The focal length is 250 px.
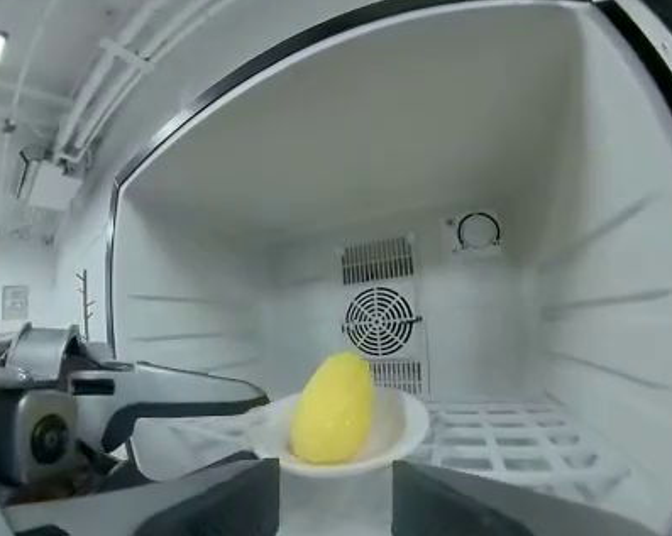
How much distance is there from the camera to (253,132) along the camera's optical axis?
0.609 feet

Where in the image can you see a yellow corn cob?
(330, 403)

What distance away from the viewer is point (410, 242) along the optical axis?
0.976 ft

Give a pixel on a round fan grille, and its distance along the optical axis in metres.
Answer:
(381, 317), 0.290 metres

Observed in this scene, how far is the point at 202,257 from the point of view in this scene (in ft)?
0.94

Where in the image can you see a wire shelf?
[534,435]

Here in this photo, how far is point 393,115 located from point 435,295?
183 mm

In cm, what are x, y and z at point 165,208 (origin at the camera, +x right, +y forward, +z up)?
(-17.6, 24.6, 6.9)

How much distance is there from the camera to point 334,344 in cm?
31.4

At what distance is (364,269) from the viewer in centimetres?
31.5

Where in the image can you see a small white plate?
(400, 428)

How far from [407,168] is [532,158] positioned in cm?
10.8

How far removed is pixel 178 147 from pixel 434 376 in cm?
32.8

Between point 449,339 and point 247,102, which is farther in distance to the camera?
point 449,339

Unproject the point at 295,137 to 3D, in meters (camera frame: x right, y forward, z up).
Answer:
(-0.030, 0.196, 0.101)

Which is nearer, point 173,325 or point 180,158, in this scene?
point 180,158

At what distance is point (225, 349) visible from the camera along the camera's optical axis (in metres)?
0.29

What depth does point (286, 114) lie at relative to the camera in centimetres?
17.2

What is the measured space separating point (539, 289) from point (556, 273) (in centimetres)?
4.1

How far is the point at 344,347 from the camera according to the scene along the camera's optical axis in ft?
1.00

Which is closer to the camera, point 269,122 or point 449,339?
point 269,122
